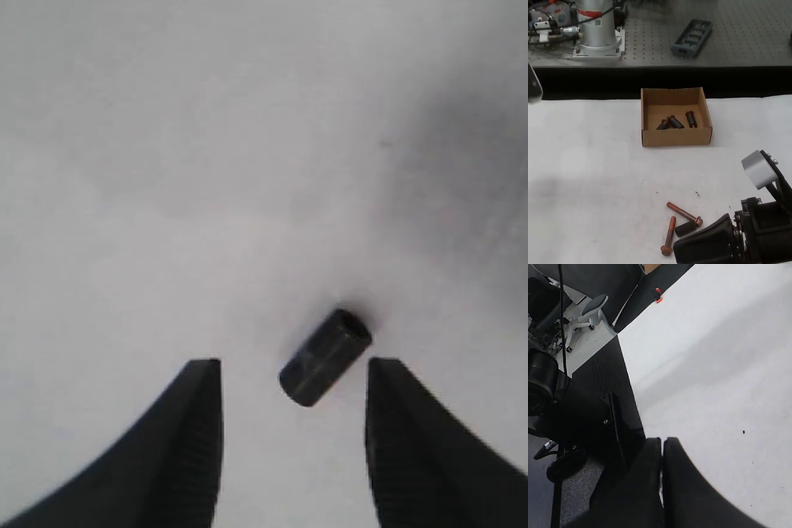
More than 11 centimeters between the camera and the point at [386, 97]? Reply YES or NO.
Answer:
YES
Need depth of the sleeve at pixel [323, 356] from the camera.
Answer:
21.5 centimeters
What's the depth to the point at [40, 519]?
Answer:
6.9 centimeters
